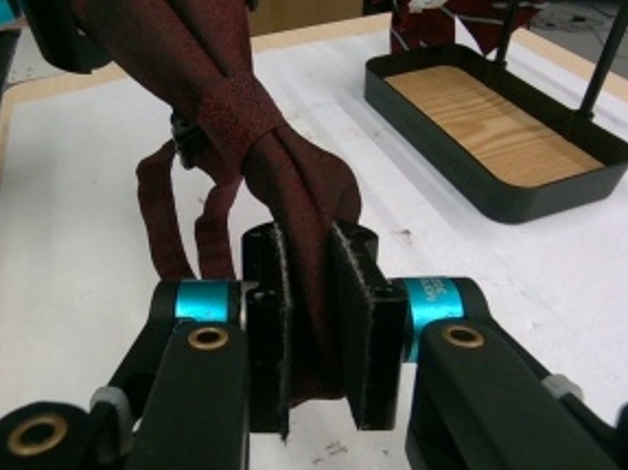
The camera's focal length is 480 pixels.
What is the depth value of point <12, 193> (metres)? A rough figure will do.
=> 0.34 metres.
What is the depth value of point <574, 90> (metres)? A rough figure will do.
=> 0.45 metres.
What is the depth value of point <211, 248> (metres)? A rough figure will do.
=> 0.16 metres.
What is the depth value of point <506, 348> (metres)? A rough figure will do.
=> 0.07 metres.
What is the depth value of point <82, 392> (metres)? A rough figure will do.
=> 0.22 metres.
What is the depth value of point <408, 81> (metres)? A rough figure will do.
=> 0.44 metres.
